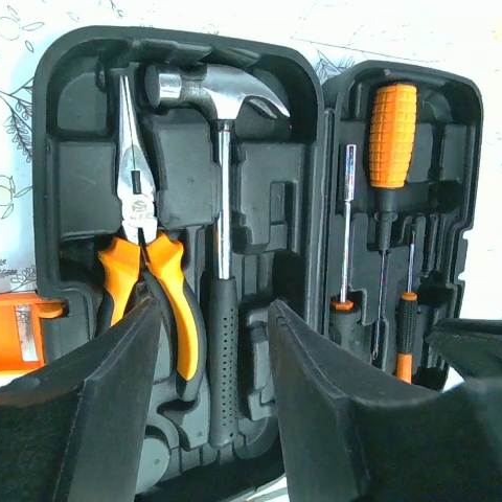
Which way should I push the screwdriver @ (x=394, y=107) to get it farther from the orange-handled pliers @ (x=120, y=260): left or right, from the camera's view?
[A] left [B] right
B
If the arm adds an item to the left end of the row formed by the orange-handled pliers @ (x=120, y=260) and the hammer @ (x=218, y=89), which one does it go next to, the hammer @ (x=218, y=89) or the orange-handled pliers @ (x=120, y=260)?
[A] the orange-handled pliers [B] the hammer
A
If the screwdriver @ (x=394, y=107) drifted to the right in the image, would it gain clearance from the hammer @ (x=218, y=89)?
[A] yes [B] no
A
